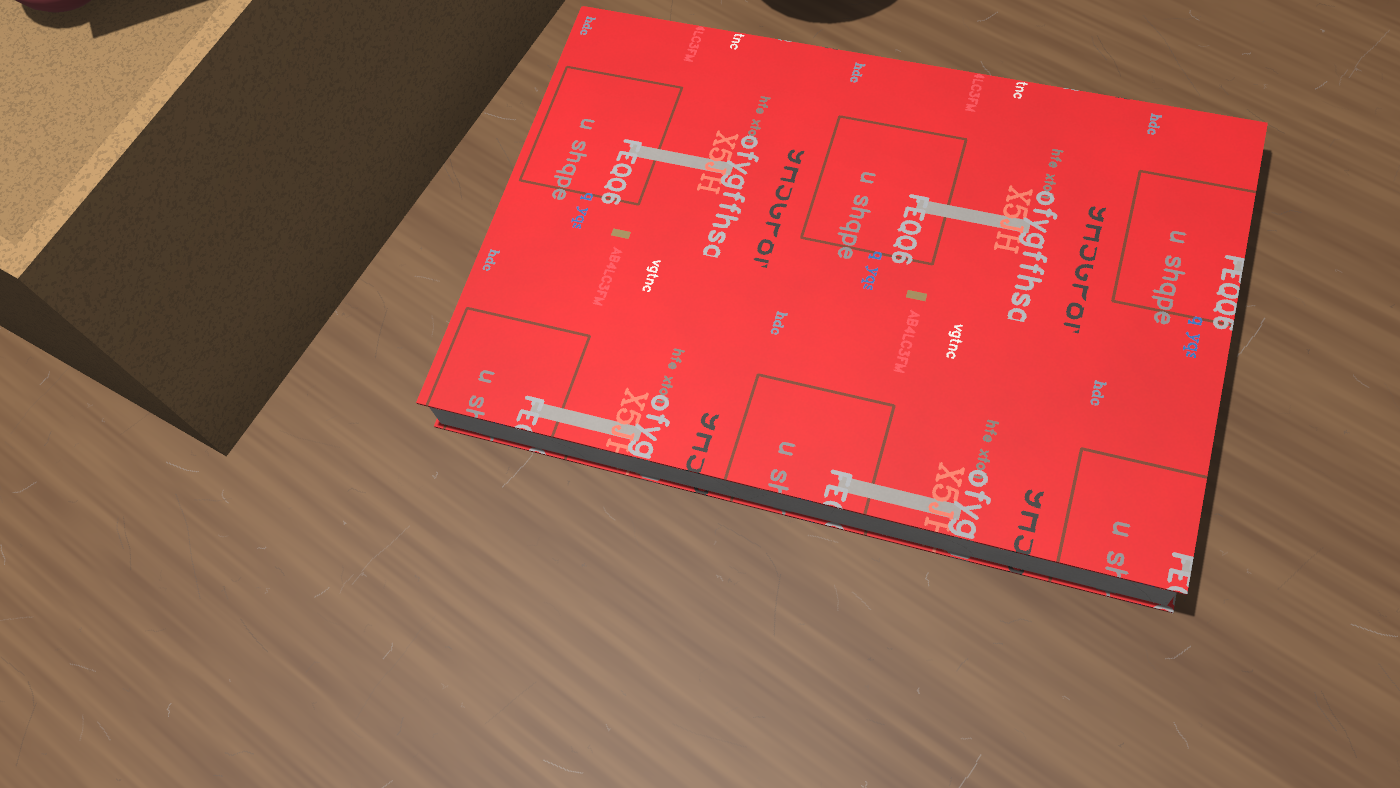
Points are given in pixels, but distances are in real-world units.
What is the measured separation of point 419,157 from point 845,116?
0.147m

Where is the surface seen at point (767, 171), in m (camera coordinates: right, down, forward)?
(0.022, -0.073, 0.441)

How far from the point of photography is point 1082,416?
15.50 inches

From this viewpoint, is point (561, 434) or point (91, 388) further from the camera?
point (91, 388)

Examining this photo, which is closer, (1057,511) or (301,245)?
(1057,511)

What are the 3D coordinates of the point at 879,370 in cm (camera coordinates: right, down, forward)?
(5.4, -0.7, 40.7)

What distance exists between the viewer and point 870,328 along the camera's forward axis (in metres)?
0.414

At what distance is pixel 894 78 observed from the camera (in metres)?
0.451

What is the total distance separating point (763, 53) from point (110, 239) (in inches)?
8.67

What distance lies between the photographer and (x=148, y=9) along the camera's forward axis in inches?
20.70

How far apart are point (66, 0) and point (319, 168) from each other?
0.169m

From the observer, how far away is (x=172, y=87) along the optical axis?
35.5 centimetres

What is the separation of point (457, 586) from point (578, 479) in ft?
0.163

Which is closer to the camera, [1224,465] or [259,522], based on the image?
[1224,465]

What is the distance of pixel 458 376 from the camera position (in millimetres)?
423

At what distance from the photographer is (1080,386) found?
398mm

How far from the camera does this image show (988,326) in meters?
0.409

